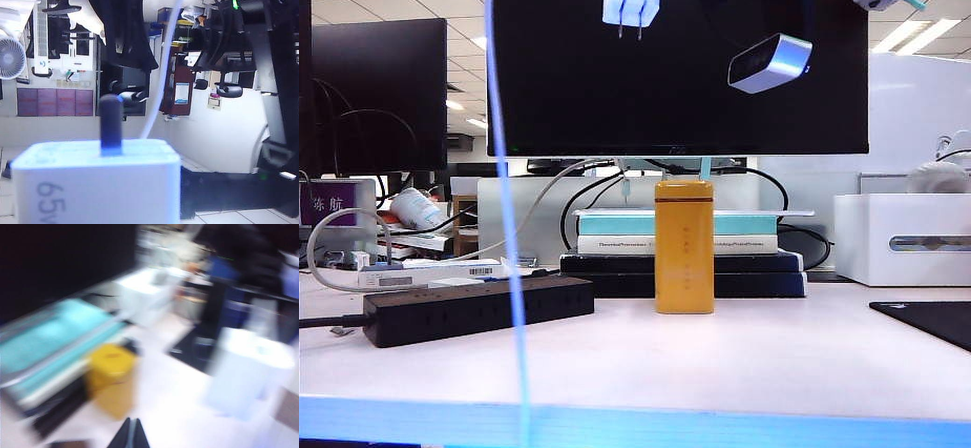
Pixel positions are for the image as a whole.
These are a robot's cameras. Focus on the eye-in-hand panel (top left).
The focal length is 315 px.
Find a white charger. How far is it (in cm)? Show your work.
Pixel: (97, 218)
Edge pixels: (16, 202), (180, 202)
Apparent size = 180 − 16 = 164 px
Real size ≈ 4.1 cm
Distance = focal length × real size ÷ apparent size = 315 × 4.1 ÷ 164 = 7.9 cm
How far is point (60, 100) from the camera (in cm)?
588.3
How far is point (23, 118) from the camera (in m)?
5.820
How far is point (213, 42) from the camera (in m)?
3.724
